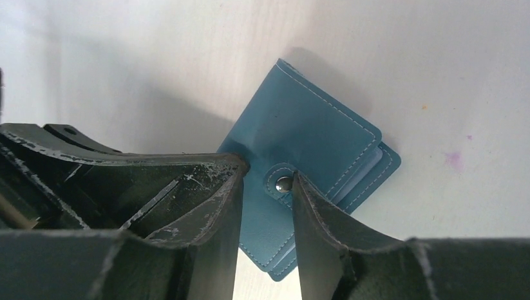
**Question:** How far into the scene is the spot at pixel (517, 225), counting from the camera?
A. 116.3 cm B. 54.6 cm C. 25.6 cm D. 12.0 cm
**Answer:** D

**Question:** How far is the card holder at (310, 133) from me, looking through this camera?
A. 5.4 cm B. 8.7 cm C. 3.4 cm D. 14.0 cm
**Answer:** D

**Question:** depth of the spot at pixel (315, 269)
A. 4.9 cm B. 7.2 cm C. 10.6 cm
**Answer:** B

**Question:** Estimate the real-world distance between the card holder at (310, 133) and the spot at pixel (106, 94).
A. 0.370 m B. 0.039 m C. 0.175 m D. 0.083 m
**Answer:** C

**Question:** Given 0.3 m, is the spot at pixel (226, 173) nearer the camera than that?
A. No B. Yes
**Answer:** B

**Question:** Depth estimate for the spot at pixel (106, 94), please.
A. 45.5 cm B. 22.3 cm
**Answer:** B

